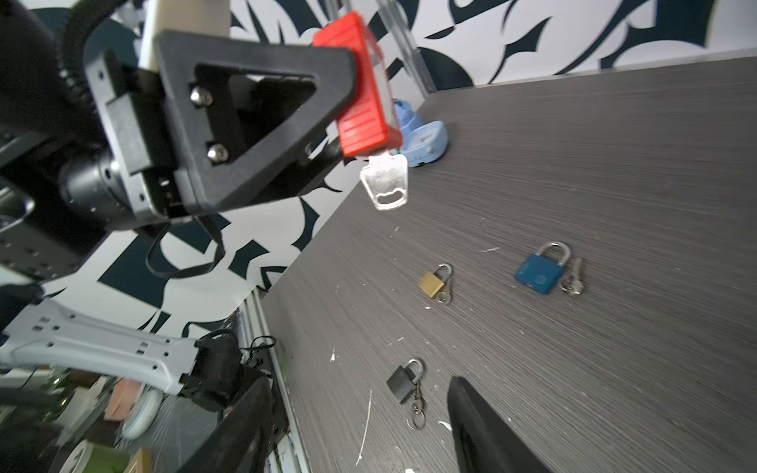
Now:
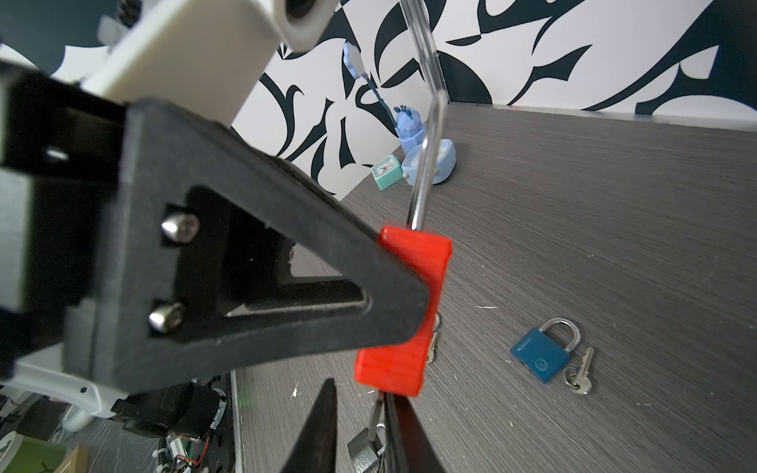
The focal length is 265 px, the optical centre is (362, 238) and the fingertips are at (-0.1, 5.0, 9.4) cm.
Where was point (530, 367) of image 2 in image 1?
[532, 285]
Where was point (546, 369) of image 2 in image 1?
[544, 282]
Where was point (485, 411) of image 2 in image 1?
[499, 328]
